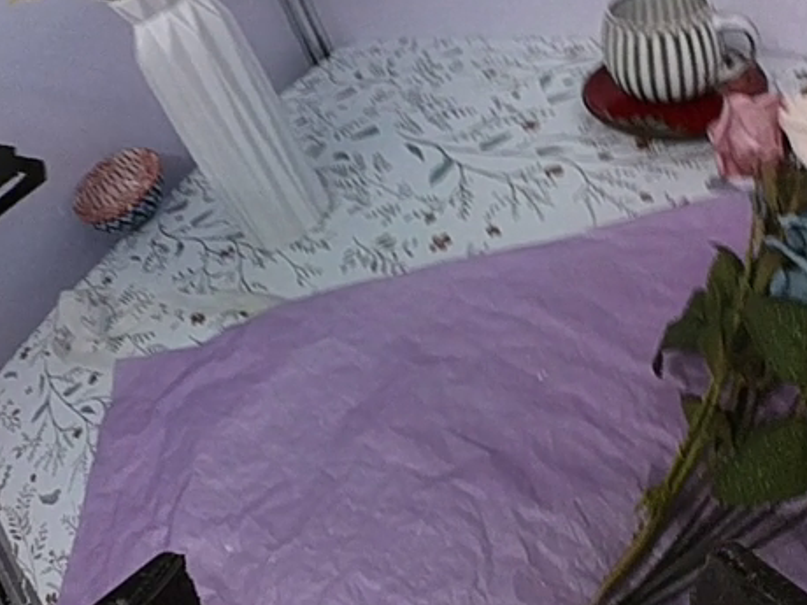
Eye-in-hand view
Would the left-right distance between the grey striped mug and the white vase start shrinking if the grey striped mug rolled toward the right of the picture?
A. no
B. yes
Answer: A
Which side edge, right or left, would the white vase leave the frame through if it took the longest horizontal path out?
A. right
B. left
Answer: A
To make more packing room between the gripper and the grey striped mug, which direction should the grey striped mug be pushed, as seen from the camera, right or left?
A. right
B. left
Answer: A
